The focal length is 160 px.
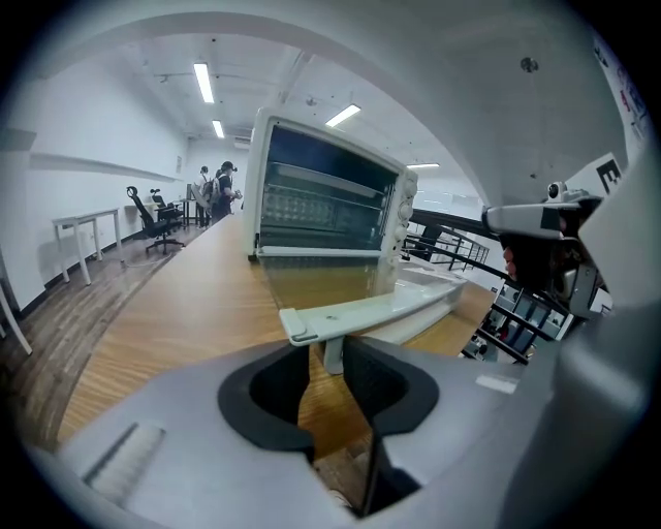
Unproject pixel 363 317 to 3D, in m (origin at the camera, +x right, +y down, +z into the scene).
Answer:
(0.025, 0.039, 0.107)

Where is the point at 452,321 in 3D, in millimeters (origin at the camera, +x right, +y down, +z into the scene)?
(194, 92, 198)

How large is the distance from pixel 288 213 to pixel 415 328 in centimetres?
30.9

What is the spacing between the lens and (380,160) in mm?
314

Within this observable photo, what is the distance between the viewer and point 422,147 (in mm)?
3674

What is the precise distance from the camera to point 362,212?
1.330 ft

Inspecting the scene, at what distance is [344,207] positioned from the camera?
1.248 feet

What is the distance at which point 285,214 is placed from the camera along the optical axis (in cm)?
32.0

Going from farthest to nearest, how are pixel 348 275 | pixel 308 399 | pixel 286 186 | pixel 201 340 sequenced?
1. pixel 286 186
2. pixel 348 275
3. pixel 201 340
4. pixel 308 399

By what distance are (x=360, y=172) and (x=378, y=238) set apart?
0.184 meters

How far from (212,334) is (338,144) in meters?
0.354

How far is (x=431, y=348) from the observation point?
0.145m

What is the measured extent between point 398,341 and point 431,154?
19.845 feet

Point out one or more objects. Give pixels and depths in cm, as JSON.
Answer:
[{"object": "door handle", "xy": [333, 355], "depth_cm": 10.5}]

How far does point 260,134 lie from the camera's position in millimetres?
191

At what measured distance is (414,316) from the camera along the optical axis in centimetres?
16.0

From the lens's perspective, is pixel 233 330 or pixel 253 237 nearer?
pixel 233 330

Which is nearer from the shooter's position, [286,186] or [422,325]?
[422,325]
